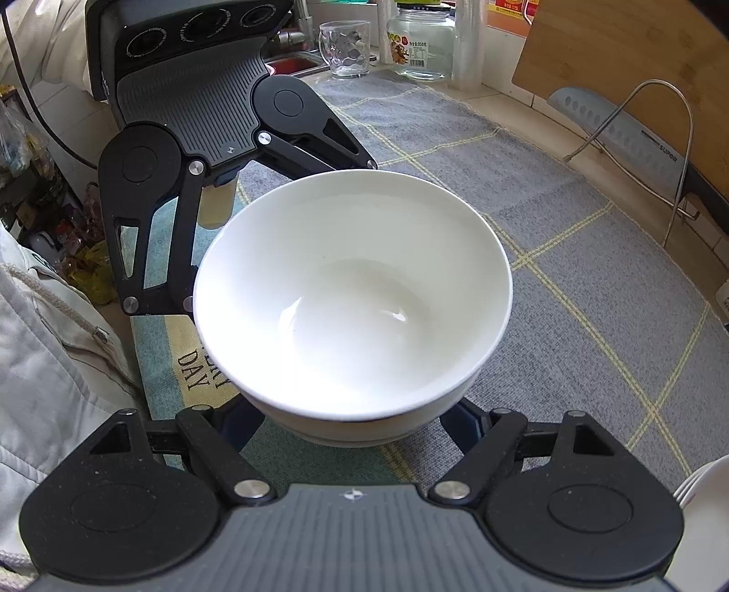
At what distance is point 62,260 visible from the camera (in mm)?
1271

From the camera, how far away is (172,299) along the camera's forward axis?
0.443ft

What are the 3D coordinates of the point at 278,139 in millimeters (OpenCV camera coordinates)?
(-38, -89, 156)

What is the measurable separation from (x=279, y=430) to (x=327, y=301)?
8.1cm

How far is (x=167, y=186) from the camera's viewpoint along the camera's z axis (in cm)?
12.8

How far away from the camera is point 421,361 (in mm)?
131

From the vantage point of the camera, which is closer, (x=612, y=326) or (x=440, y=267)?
(x=440, y=267)

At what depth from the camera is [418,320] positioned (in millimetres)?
140

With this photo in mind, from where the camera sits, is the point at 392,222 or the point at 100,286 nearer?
the point at 392,222

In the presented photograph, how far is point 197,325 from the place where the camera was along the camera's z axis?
9.4cm

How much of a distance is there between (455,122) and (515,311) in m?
0.263

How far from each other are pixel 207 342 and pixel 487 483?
0.263ft

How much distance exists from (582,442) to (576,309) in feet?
0.543

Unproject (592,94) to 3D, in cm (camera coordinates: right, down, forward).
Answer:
(25.4, -23.0, 23.5)

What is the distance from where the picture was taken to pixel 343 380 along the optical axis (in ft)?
0.432

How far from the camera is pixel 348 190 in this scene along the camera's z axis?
0.460ft

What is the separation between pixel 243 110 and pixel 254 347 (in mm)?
120

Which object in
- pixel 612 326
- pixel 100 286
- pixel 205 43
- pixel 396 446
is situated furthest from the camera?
pixel 100 286

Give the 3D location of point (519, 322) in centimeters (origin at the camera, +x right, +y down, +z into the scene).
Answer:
(10.8, 0.7, 20.1)

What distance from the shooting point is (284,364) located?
0.131 metres

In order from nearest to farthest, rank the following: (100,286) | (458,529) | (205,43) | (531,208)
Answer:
(458,529) < (205,43) < (531,208) < (100,286)

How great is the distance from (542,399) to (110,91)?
0.911ft

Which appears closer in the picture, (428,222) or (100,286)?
(428,222)
